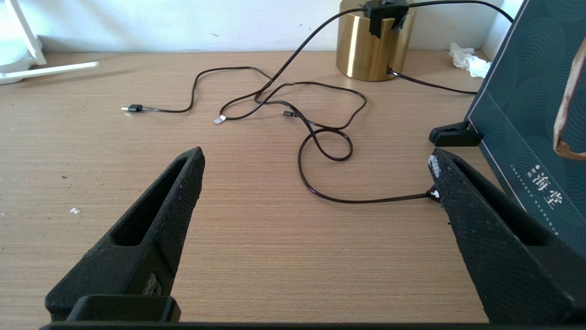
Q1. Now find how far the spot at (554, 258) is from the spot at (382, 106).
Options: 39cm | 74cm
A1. 39cm

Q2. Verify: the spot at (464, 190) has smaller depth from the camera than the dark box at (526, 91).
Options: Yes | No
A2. Yes

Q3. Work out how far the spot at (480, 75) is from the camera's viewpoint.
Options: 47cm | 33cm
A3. 47cm

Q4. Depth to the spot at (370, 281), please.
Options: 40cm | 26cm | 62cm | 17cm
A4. 26cm

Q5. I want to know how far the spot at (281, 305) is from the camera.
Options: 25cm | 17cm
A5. 25cm

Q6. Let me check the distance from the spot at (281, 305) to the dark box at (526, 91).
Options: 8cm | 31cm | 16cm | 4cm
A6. 31cm

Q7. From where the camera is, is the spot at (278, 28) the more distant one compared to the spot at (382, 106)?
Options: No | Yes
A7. Yes

